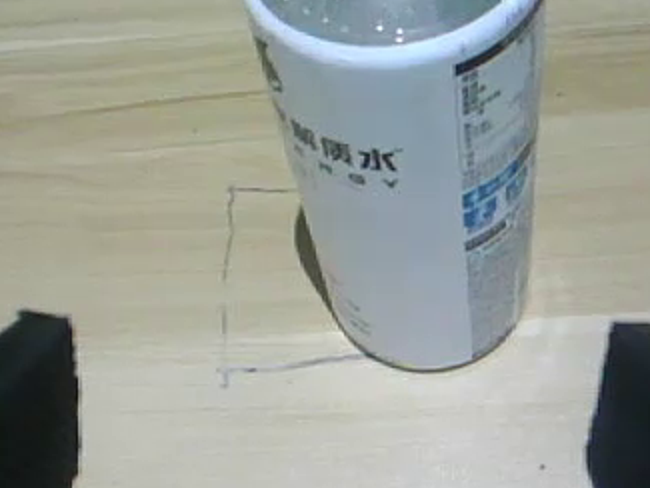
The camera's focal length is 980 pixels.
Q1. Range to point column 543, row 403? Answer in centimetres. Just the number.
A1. 30.6

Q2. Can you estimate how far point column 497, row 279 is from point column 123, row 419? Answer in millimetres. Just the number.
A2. 131

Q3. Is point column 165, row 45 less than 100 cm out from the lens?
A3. Yes

